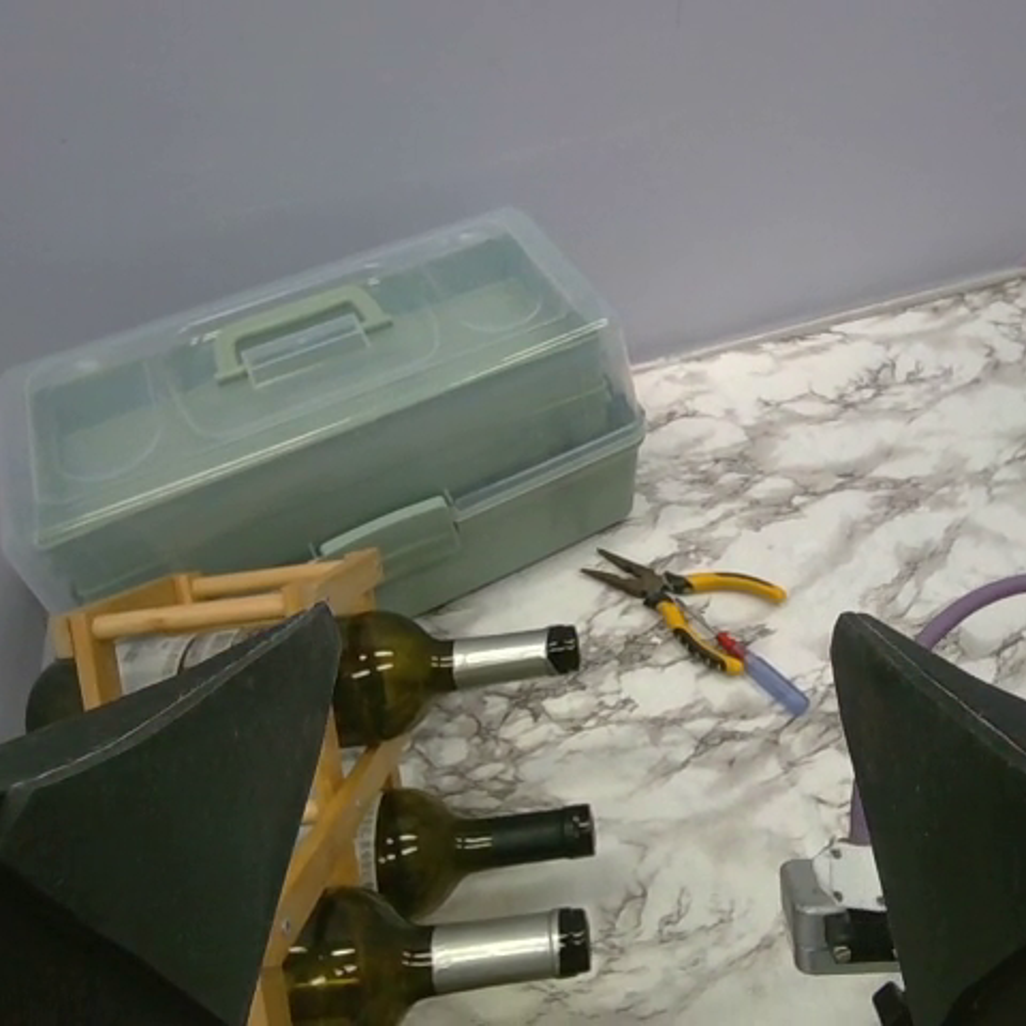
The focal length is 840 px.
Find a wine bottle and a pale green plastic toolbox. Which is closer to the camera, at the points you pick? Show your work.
Wine bottle: pixel (362, 962), depth: about 35.6 cm
Pale green plastic toolbox: pixel (424, 396), depth: about 54.0 cm
Depths: 35.6 < 54.0
Answer: wine bottle
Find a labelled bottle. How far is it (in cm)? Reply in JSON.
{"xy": [394, 672], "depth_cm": 44.9}
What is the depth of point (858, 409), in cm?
80.1
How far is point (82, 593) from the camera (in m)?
0.515
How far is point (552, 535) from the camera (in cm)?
68.1
